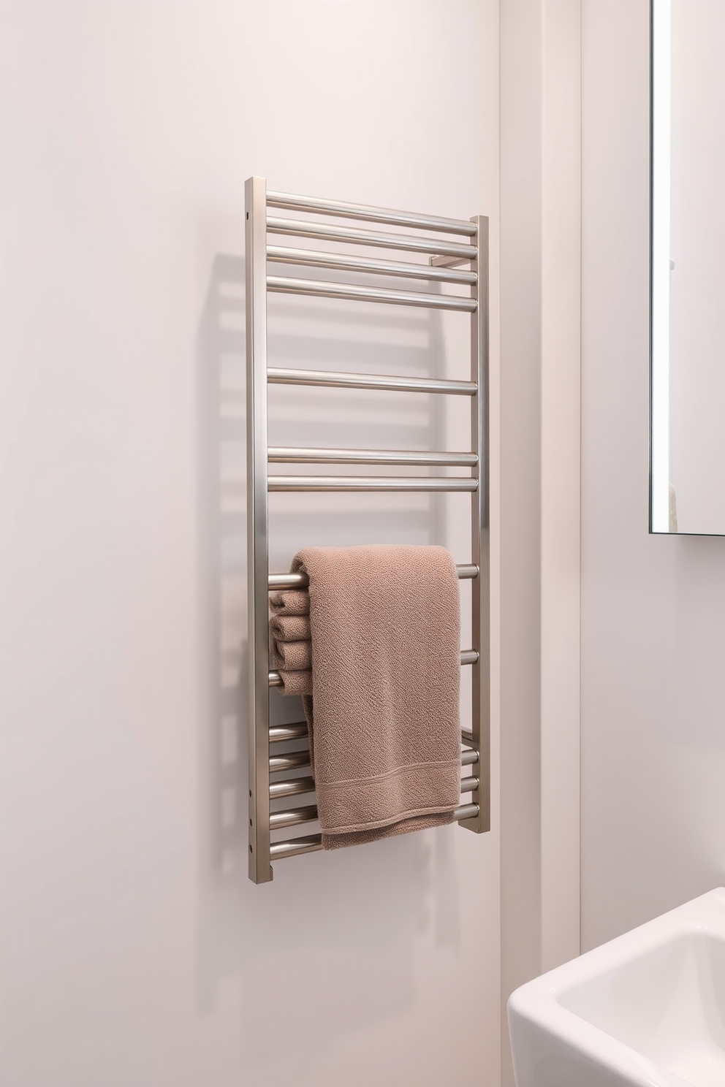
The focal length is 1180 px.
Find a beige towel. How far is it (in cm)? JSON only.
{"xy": [383, 689], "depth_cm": 176.5}
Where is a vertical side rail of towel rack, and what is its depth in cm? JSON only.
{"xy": [256, 541], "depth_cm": 170.1}
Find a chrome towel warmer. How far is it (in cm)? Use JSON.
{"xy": [261, 454], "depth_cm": 169.4}
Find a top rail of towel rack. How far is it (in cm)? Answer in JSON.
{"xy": [368, 212], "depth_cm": 177.6}
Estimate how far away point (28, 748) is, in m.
1.644
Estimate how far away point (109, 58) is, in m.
1.679
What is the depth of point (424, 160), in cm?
198.3
